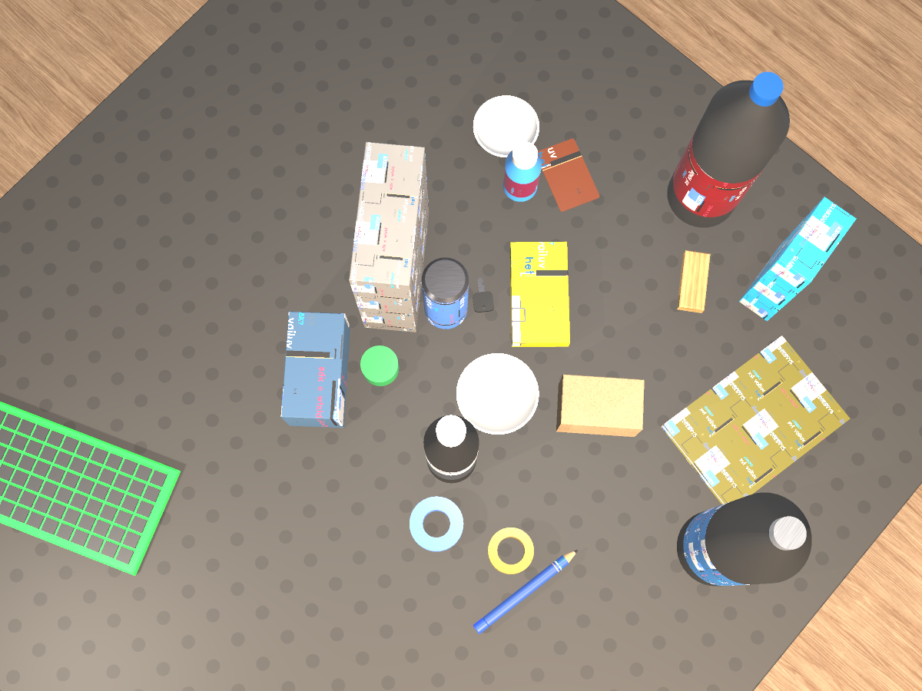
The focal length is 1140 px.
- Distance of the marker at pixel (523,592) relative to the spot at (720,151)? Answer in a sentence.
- It comes to 0.54m.
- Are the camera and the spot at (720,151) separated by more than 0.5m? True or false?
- True
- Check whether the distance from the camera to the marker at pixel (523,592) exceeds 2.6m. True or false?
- False
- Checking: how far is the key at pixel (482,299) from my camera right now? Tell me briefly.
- Roughly 1.40m.
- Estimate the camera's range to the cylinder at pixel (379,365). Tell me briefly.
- Somewhere near 1.36m.
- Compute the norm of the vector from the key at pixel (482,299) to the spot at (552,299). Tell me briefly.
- approx 0.09m
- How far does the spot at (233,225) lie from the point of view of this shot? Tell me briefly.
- Depth: 1.42m.
